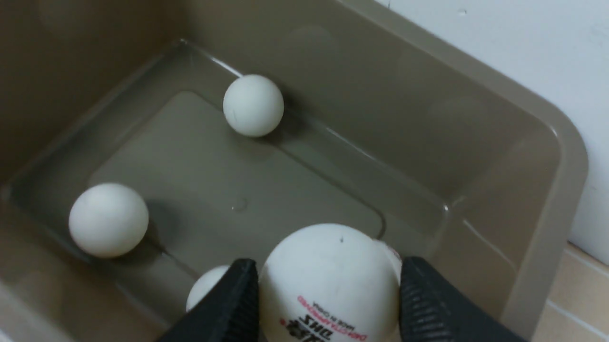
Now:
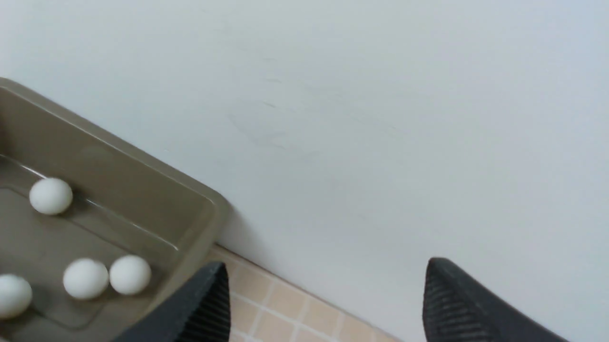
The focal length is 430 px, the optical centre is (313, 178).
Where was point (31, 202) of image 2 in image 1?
[226, 115]
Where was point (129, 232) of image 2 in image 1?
[366, 174]
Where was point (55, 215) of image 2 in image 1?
[259, 138]
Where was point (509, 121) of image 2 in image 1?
out of view
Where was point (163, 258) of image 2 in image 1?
[423, 225]
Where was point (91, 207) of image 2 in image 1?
[309, 127]
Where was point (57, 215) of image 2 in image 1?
[261, 139]
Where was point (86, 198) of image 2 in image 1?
[301, 113]
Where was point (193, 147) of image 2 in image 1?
[550, 3]
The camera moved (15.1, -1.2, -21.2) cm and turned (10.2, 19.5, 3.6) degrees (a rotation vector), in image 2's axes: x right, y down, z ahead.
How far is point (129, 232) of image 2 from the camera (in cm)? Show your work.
Match in image 1: (366, 174)
Lens distortion: small
Corrected for the turn = (366, 174) rotated by (-10.2, -19.5, -3.6) degrees = (219, 254)
Shift in x = 219 - 129 = 90 px
Pixels from centre = 219 - 313 = -94 px
Depth = (focal length · move right - pixels from centre · move ahead) / shift = (430 · 15.1 - (-94) · (-21.2)) / 90 = (6493 - 1992.8) / 90 = 4500.2 / 90 = 50.0 cm
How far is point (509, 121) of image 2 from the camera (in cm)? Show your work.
Match in image 1: out of view, so can't triangulate
Depth ≈ 30.6 cm
